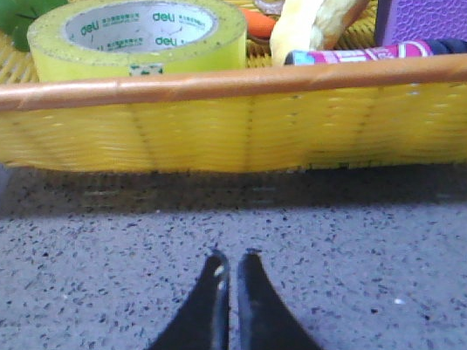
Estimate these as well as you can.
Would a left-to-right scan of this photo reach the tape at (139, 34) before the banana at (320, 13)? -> yes
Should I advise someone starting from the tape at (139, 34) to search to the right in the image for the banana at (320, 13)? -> yes
